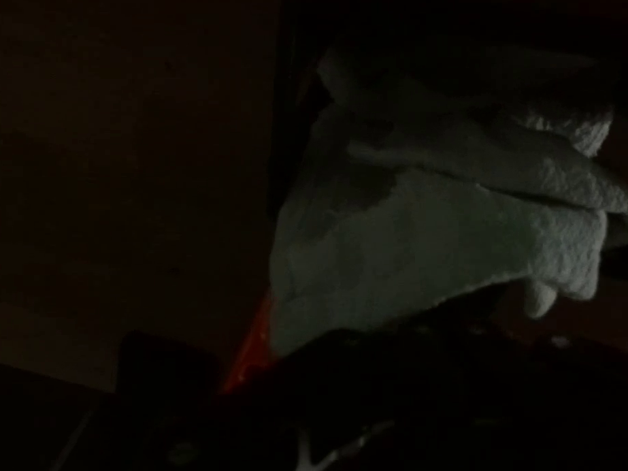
Q: Along the viewing direction, how far away is the surface at (269, 44)?
A: 273 mm
Q: Along the viewing direction, how far away is the surface at (83, 212)?
A: 346 mm
Q: Along the viewing direction, how far away is the surface at (475, 102)?
A: 171 mm
